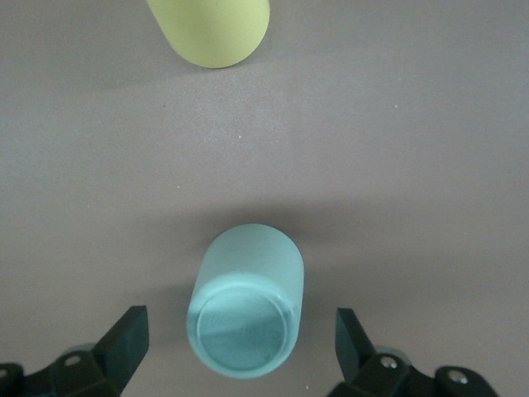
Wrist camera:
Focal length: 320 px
The gripper-frame move from the fingertips to the yellow cup is 0.7 in to the left, 5.9 in up and 1.2 in forward.
